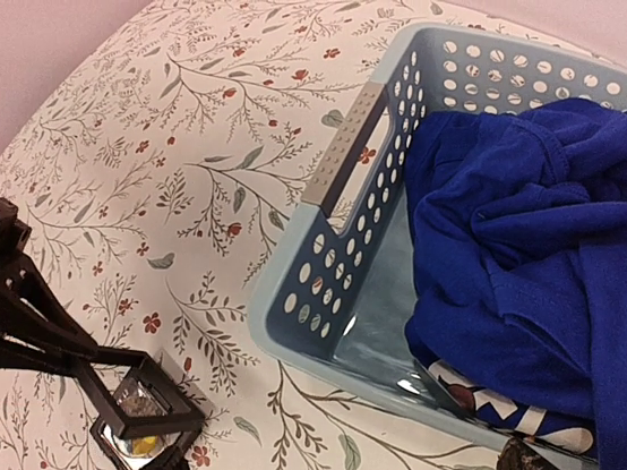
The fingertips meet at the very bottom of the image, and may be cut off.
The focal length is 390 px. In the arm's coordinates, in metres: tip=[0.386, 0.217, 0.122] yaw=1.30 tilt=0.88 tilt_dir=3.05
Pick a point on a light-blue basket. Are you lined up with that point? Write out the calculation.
Light-blue basket: pixel (332, 302)
Spot straight below the gripper: (387, 448)
Gap right in the picture ≈ -0.021 m
Gap up in the picture ≈ 0.077 m
Picture right, in the arm's axes = (cos(yaw), sin(yaw)) = (cos(1.30), sin(1.30)) = (0.267, 0.964)
Picture up, in the arm's axes = (-sin(yaw), cos(yaw)) = (-0.964, 0.267)
Move = gap right × picture right + gap up × picture up = -0.021 × (0.267, 0.964) + 0.077 × (-0.964, 0.267) = (-0.080, 0.000) m
New position = tip + move = (0.386, 0.217) + (-0.080, 0.000) = (0.306, 0.217) m
Distance to move = √((-0.080)² + 0.000²) = 0.080 m
Lined up (within 0.02 m)? 0.080 ≥ 0.02, so no
